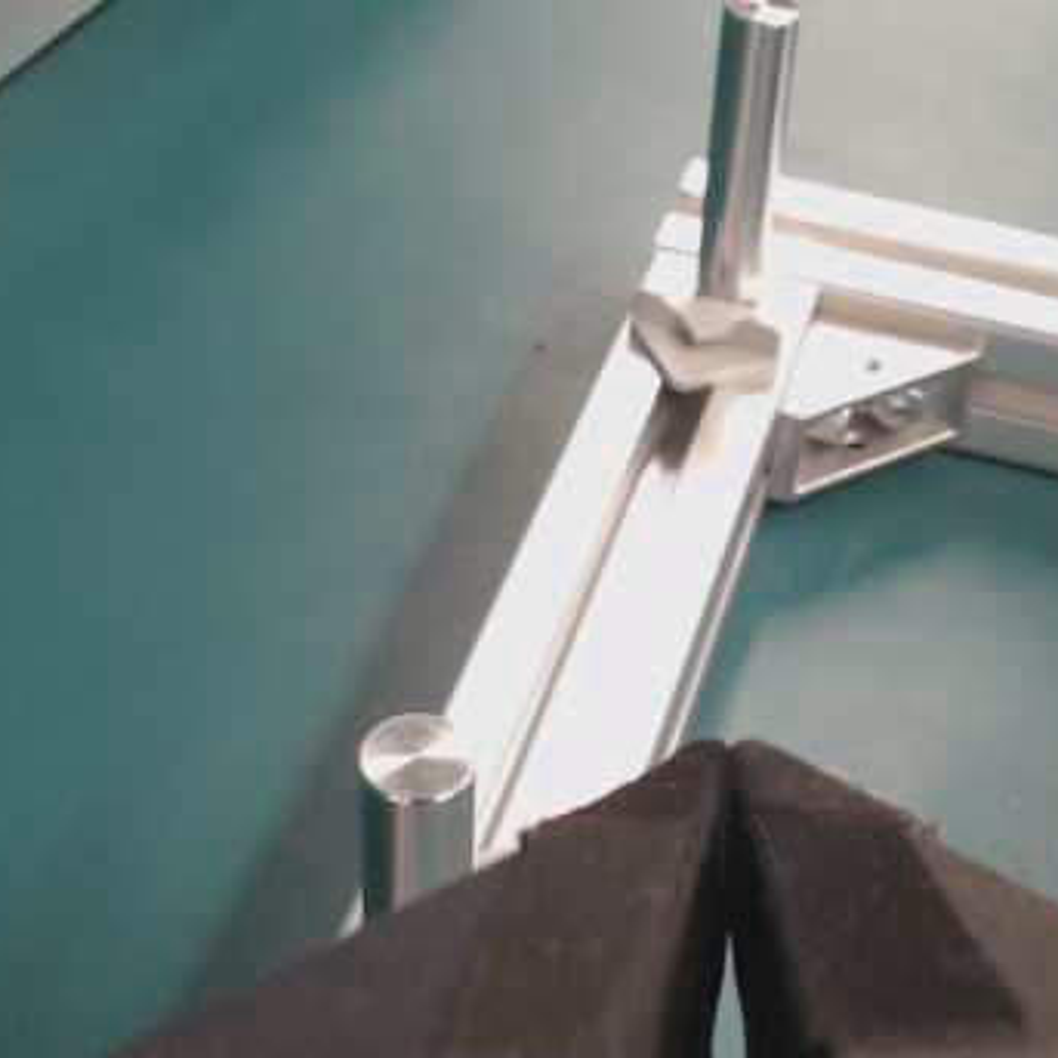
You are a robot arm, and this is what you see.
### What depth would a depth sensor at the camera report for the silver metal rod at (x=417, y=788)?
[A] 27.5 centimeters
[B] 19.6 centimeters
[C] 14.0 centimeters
B

